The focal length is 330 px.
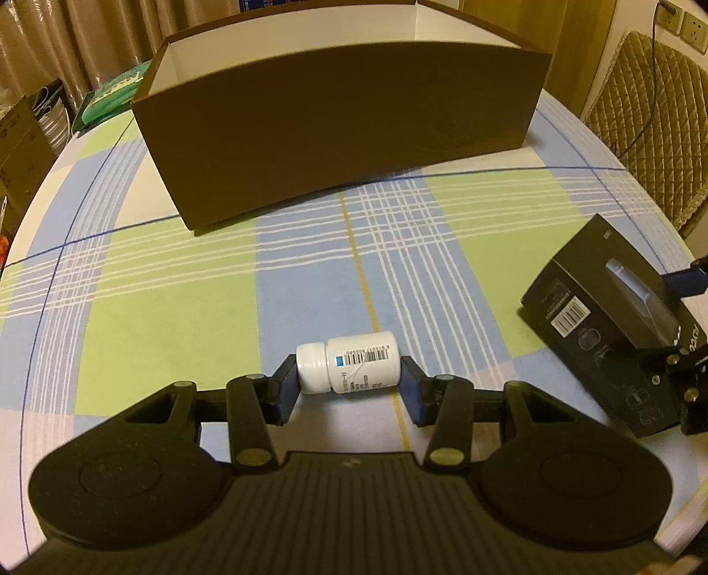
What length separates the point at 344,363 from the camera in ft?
0.445

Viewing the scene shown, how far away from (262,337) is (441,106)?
0.216 m

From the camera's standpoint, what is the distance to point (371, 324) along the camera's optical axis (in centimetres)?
19.8

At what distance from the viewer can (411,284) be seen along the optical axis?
213 mm

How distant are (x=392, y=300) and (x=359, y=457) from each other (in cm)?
14.9

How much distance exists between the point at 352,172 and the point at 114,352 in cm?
22.8

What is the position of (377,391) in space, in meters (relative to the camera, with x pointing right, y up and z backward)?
(0.015, -0.060, -0.174)

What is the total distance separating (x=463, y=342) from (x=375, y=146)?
15.9cm

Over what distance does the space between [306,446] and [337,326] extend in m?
0.073

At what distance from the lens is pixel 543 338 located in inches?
7.40

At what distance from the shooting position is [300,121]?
0.657 feet

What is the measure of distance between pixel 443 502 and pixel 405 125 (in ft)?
0.812

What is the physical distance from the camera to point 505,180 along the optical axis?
27.4cm

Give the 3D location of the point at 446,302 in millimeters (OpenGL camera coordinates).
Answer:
(61, -13, -205)

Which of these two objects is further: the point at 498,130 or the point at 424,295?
the point at 498,130

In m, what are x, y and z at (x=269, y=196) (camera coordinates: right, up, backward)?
(-0.062, 0.066, -0.242)

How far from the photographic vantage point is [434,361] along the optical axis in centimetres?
18.3

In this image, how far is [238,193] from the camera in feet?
0.749

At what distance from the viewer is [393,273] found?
0.716 feet

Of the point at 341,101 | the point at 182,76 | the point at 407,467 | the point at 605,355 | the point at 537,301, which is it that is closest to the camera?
the point at 407,467

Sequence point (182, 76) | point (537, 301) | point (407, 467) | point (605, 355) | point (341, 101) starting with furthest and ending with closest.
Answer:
point (182, 76)
point (341, 101)
point (537, 301)
point (605, 355)
point (407, 467)

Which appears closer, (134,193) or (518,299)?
(518,299)

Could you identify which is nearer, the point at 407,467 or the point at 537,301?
the point at 407,467
